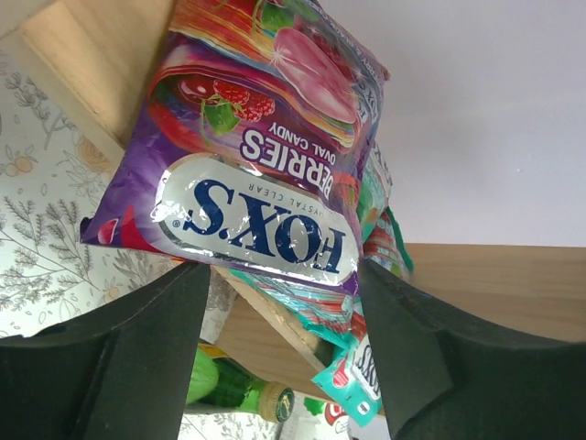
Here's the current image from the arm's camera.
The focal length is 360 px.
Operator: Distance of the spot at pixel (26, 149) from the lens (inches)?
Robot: 11.3 in.
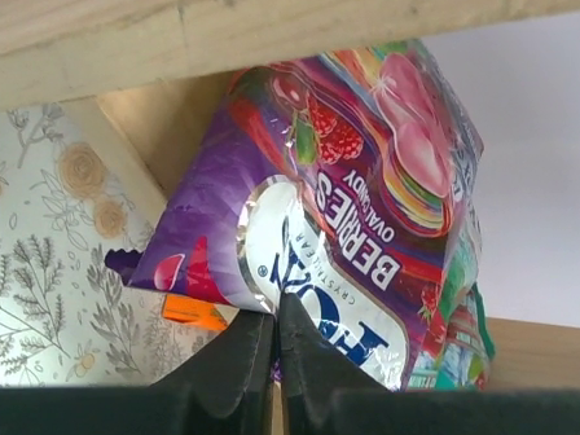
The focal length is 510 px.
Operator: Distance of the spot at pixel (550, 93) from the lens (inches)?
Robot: 17.1 in.
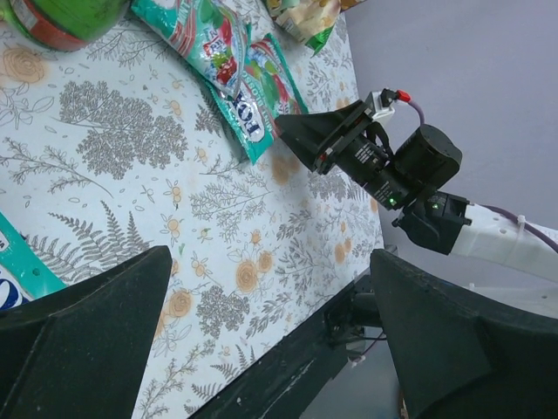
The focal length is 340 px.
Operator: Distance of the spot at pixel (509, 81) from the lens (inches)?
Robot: 26.5 in.
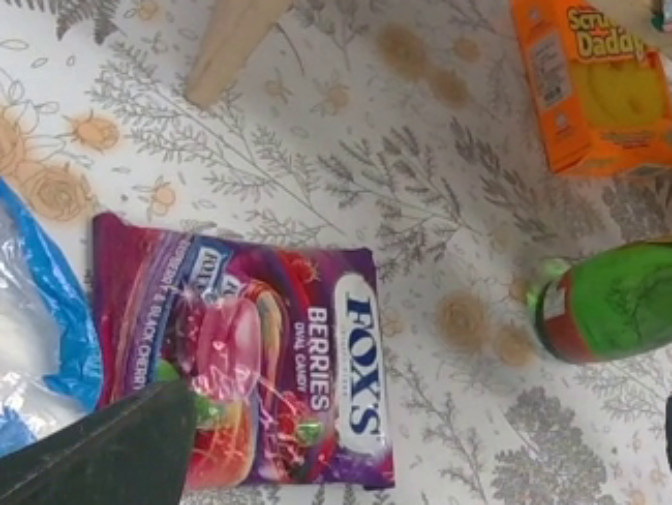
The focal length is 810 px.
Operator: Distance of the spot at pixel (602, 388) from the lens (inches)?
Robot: 21.1 in.
